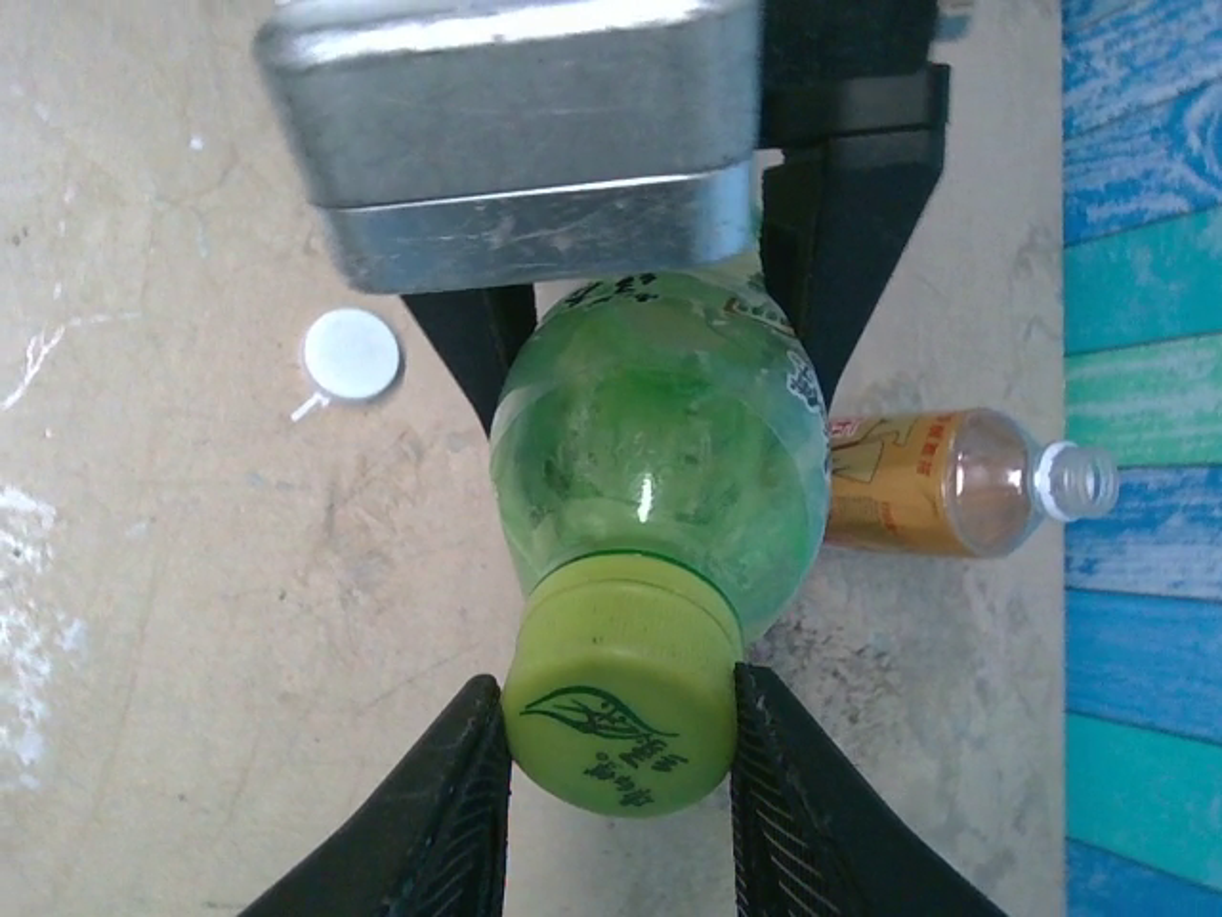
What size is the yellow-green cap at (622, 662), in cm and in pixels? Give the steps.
Actual size ≈ 3.2 cm
Edges: (611, 815), (631, 554)
Size in the image = √((631 - 611)² + (815 - 554)²) = 262 px
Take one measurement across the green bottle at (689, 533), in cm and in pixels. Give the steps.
Actual size ≈ 5.1 cm
Edges: (508, 543), (823, 527)
Size in the image = √((823 - 508)² + (543 - 527)²) = 315 px
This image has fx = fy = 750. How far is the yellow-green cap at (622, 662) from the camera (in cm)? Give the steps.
Distance from the camera = focal length · actual size / size in the image = 750 · 3.2 / 262 = 9.2 cm
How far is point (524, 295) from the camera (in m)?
0.149
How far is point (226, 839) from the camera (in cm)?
28.8
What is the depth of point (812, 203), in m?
0.124
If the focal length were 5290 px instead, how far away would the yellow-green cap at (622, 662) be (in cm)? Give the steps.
Distance from the camera = focal length · actual size / size in the image = 5290 · 3.2 / 262 = 64.6 cm
